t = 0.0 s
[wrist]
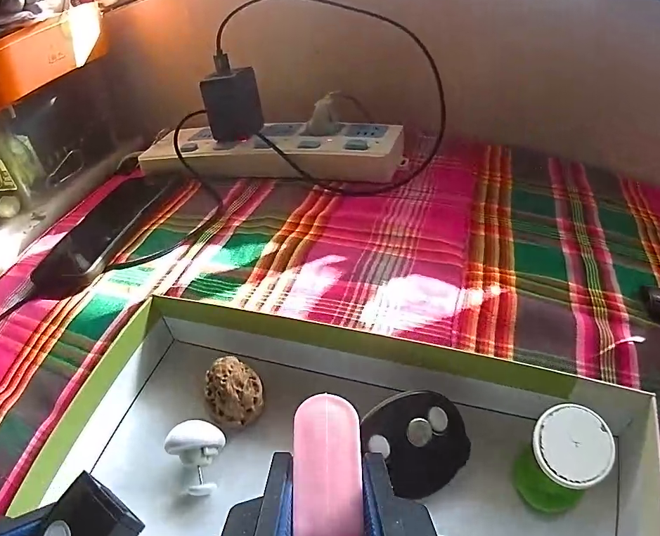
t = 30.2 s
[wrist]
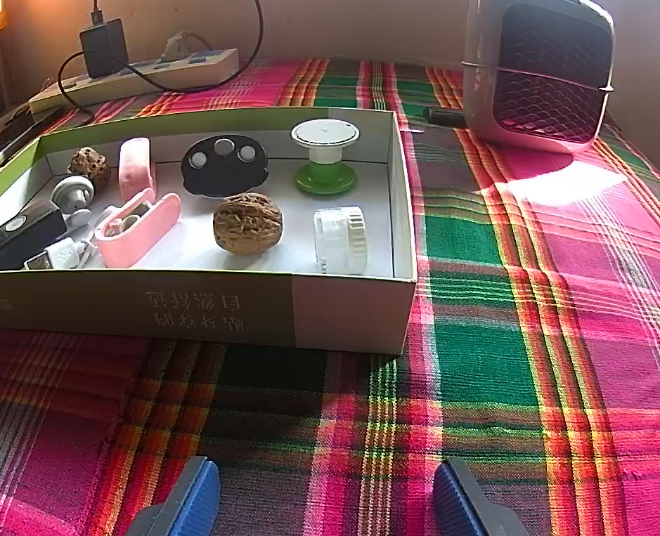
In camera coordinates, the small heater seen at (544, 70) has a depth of 255 mm.
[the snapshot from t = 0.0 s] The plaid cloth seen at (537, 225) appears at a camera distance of 295 mm.
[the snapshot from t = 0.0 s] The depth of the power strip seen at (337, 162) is 349 mm.
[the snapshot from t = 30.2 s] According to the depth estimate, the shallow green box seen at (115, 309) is 144 mm from the camera.
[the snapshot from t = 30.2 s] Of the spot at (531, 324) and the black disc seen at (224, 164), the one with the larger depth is the black disc seen at (224, 164).
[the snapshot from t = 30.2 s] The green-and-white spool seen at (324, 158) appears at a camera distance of 218 mm.
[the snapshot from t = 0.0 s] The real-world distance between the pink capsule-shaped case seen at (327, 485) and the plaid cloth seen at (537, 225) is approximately 266 mm.
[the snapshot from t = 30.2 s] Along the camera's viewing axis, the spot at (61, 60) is 502 mm out.
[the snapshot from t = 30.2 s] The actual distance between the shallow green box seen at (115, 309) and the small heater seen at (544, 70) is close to 297 mm.
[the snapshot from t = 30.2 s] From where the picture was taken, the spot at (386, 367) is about 146 mm away.
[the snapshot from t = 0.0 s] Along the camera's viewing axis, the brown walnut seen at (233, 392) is 167 mm out.
